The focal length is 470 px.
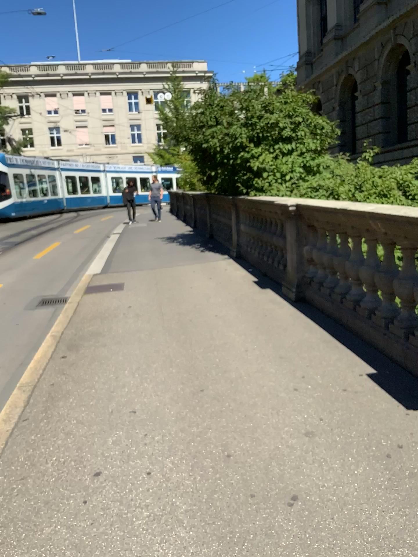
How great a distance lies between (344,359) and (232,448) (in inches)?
52.0

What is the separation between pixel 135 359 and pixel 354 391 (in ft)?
5.58

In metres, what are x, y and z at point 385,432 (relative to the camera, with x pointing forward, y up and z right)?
(2.45, -0.81, 0.91)

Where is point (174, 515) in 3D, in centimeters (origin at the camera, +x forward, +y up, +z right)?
(198, -100, -15)

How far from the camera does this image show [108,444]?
2561mm

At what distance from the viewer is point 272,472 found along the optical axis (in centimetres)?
220

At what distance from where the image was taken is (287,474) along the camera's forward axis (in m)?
2.18

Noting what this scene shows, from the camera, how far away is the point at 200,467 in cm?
229

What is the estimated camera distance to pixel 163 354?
378cm

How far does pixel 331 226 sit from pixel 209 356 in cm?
155

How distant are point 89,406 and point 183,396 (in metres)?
0.60

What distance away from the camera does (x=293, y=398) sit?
9.49 feet

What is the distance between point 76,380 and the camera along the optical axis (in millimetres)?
3381

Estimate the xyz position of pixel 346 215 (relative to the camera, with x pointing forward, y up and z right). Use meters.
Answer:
(3.77, 0.49, 1.09)

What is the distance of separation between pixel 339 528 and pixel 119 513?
912 mm

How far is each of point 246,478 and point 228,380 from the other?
3.49 ft

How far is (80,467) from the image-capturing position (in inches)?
93.2

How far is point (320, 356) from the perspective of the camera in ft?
11.4
